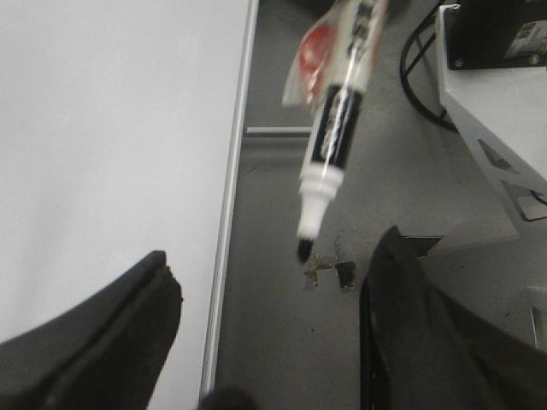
> Suppose the whiteboard at <120, 89> gets bumped leftward in the photo. Does that move it toward the centre?
no
> Does the left half of the photo contain more or less of the marker at <361, 16> than the right half?
less
